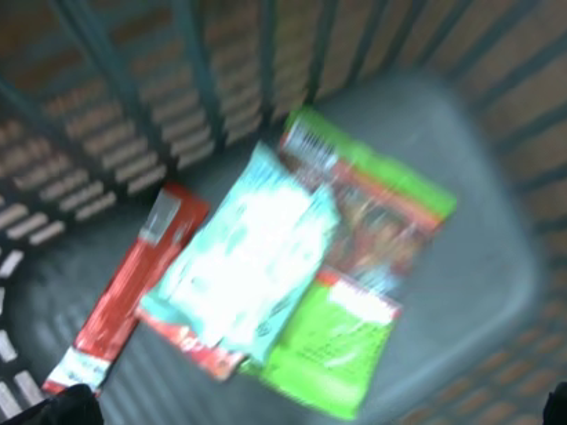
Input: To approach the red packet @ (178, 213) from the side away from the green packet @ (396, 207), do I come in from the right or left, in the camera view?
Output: left
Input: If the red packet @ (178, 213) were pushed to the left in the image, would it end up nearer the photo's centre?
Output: no
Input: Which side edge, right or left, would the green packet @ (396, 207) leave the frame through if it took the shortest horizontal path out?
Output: right
